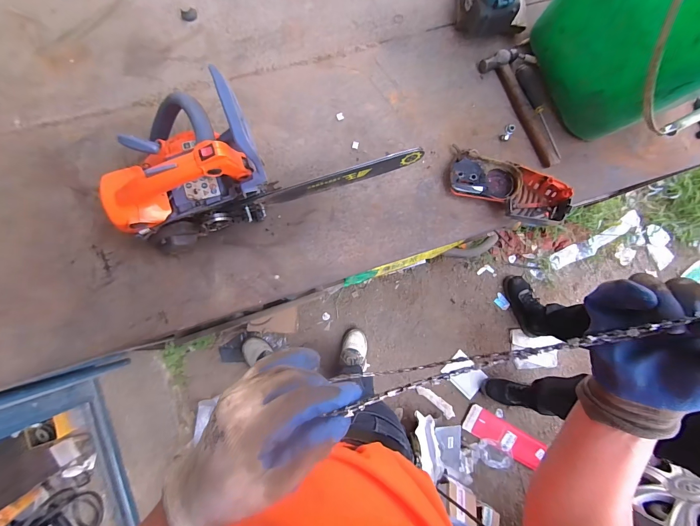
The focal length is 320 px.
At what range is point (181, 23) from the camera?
0.599 metres

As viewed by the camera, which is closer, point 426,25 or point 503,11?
point 503,11

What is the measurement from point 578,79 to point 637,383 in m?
0.545

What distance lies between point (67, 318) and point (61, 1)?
0.575m

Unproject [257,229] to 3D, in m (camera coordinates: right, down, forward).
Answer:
(-0.166, -0.060, 0.571)

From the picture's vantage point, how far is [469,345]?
143.5 centimetres

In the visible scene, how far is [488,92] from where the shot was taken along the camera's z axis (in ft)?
2.069

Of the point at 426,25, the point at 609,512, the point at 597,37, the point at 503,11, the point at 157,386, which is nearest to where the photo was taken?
the point at 609,512

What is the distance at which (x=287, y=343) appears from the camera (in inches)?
53.93

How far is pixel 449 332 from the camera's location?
143.5 cm

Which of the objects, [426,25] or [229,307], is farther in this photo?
[426,25]

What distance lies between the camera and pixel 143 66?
1.910 feet

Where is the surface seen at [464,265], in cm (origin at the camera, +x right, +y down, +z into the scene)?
(52.4, 1.0, 145.6)

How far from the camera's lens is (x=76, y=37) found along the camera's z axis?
1.902ft

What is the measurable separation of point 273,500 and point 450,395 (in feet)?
4.427

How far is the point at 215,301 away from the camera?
55.4cm

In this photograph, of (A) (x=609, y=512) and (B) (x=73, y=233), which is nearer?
(A) (x=609, y=512)

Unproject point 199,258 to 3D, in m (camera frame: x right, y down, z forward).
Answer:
(-0.262, -0.007, 0.556)

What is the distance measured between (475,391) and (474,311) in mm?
348

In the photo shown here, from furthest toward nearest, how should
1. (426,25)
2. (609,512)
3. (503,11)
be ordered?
(426,25) > (503,11) > (609,512)

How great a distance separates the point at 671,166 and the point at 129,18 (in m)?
1.102

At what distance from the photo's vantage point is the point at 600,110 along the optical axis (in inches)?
21.81

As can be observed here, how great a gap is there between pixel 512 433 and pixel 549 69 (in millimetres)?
1398
